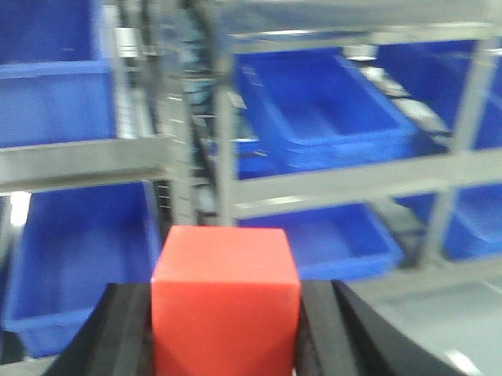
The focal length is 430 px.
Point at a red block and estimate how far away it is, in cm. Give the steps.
Location: (226, 308)
Opposite edges: (152, 311), (299, 316)
Size in pixels = sqrt((299 - 152)**2 + (316 - 311)**2) = 147 px
Real size ~ 3.4 cm
Distance = focal length * real size / size in pixels = 430 * 3.4 / 147 = 9.9 cm
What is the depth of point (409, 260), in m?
1.359
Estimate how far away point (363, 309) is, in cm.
9.7
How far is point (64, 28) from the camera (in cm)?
106.3
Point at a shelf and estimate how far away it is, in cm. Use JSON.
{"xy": [75, 162], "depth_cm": 79.2}
